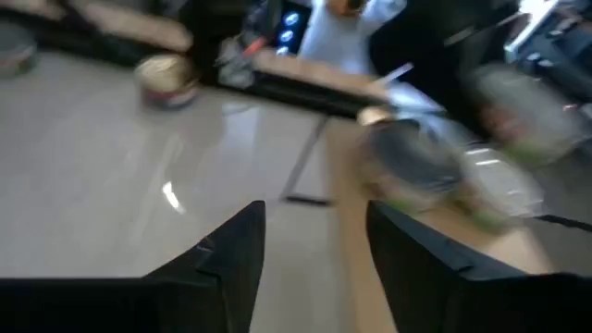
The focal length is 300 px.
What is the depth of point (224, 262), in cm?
6.4
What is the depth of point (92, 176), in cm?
35.5
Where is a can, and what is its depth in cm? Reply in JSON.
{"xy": [167, 80], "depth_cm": 43.4}
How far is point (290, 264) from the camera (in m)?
0.358
